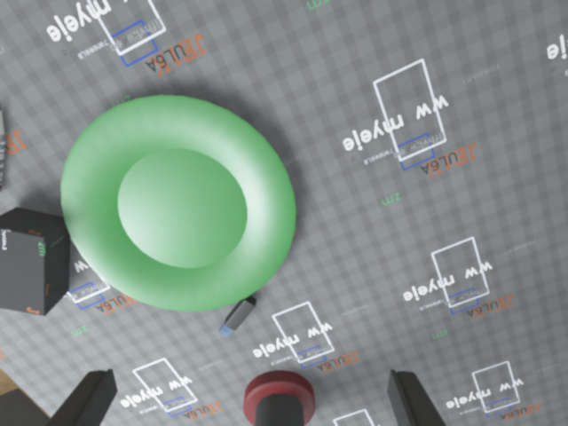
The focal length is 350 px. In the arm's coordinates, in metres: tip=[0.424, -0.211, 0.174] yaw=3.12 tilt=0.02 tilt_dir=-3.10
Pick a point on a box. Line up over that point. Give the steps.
Box: at (33, 261)
Going straight down, the gripper lands at: (267, 182)
Offset right in the image ~ -0.215 m
Offset up in the image ~ -0.065 m
Image right, in the arm's axes = (cos(yaw), sin(yaw)) = (cos(3.12), sin(3.12)) = (-1.000, 0.022)
Image up, in the arm's axes = (-sin(yaw), cos(yaw)) = (-0.022, -1.000)
Move = offset right * image right + offset up * image up = -0.215 * (-1.000, 0.022) + (-0.065) * (-0.022, -1.000) = (0.216, 0.060) m
New position = tip + move = (0.424, -0.211) + (0.216, 0.060) = (0.640, -0.151) m
Distance to move = sqrt(0.216**2 + 0.060**2) = 0.224 m
Already lined up (within 0.02 m)? 0.224 >= 0.02, so no
